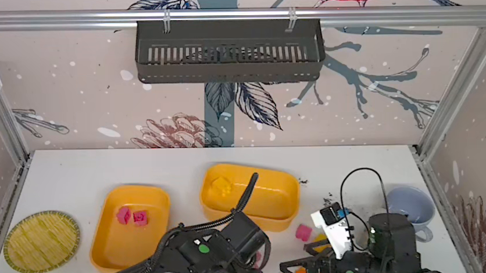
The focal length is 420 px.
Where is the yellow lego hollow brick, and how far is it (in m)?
(221, 185), 1.133 m
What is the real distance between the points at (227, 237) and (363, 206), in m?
0.62
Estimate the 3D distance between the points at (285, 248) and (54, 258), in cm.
55.8
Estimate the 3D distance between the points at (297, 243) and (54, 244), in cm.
59.8
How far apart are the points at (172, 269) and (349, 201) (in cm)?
73.5
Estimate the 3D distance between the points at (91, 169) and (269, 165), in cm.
51.7
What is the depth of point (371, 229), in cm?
68.5
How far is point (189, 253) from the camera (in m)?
0.58
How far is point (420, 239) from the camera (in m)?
1.01
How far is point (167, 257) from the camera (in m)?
0.56
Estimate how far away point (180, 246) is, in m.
0.59
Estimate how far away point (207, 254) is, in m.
0.59
